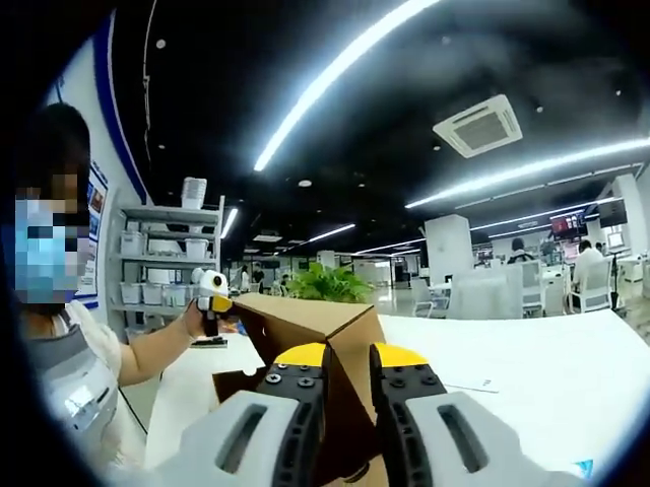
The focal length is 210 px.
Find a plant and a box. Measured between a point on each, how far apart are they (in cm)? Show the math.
Plant: pixel (321, 283), depth: about 83.1 cm
Box: pixel (341, 327), depth: about 11.7 cm
Difference in the image plane: about 12.5 cm
Depth difference = 83.1 - 11.7 = 71.4 cm
Straight-line distance = sqrt(difference in the image plane^2 + depth difference^2) = sqrt(12.5^2 + 71.4^2) = 72.5 cm
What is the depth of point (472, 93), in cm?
139.2
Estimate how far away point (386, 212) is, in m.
4.753
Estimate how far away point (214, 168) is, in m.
2.668
